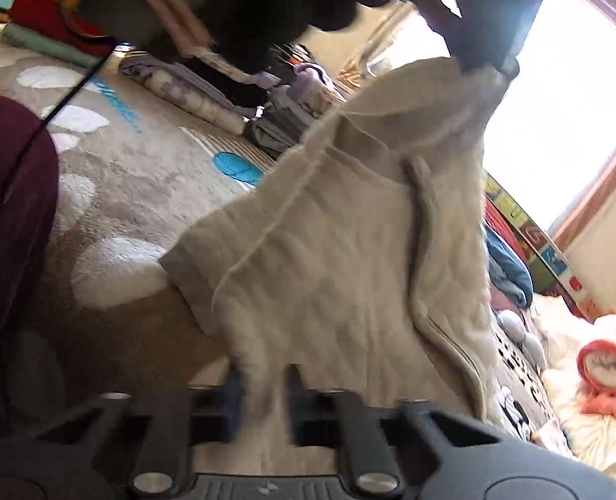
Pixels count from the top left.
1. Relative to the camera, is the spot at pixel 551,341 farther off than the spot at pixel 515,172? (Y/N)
N
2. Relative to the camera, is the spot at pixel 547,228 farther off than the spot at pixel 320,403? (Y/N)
Y
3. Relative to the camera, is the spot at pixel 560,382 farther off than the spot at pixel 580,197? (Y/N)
N
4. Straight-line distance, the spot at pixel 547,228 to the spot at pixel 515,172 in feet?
1.1 ft
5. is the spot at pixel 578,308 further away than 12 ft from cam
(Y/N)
N
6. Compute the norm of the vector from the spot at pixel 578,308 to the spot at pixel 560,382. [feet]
2.9 ft
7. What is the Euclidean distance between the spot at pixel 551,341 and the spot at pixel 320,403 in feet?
4.9 ft
